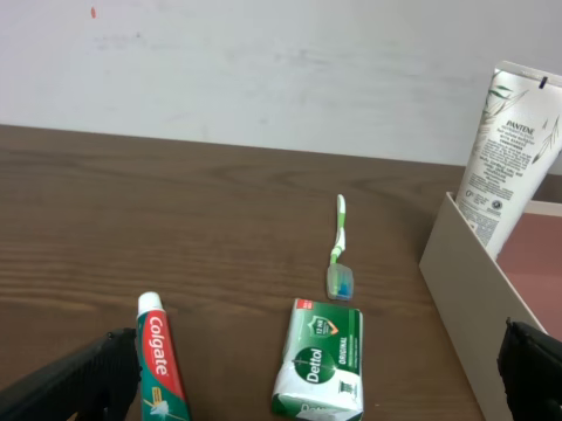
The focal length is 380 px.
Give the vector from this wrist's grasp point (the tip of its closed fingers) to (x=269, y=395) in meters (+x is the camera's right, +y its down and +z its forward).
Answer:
(-0.014, 0.093, 0.166)

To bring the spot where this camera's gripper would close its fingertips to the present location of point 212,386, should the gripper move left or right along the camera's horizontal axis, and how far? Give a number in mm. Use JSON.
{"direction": "left", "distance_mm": 54}

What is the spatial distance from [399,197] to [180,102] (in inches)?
13.82

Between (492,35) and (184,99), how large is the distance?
46.2 cm

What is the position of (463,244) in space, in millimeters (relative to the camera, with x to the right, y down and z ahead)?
(157, 30, 316)

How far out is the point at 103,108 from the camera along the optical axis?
586 millimetres

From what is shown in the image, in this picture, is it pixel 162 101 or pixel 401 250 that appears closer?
pixel 401 250

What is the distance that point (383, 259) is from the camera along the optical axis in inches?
15.76

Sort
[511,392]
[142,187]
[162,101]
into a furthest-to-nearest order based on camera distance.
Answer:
[162,101]
[142,187]
[511,392]

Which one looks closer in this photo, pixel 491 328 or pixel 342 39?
pixel 491 328

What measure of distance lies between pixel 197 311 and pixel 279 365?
84mm

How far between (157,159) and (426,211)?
14.98 inches

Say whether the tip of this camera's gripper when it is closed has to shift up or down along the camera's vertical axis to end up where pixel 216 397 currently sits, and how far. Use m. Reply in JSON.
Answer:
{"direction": "down", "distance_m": 0.091}

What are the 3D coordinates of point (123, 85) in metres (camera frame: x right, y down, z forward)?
(-0.225, -0.180, 0.567)

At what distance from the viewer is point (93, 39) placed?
53.3 cm

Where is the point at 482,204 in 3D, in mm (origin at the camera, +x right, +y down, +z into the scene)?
(175, -6, 315)

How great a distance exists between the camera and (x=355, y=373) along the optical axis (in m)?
0.247

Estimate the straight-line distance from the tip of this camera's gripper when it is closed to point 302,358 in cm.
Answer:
17.2

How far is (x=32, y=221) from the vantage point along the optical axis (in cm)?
40.5

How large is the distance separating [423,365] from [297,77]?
0.427 metres

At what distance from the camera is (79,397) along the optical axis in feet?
0.247

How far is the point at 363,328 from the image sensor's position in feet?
1.042

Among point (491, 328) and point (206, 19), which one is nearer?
point (491, 328)

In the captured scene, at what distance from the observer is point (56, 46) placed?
0.538 meters

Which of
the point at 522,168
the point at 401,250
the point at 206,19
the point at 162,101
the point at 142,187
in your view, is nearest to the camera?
the point at 522,168

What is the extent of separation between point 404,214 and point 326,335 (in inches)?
10.34

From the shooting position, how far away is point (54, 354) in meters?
0.277
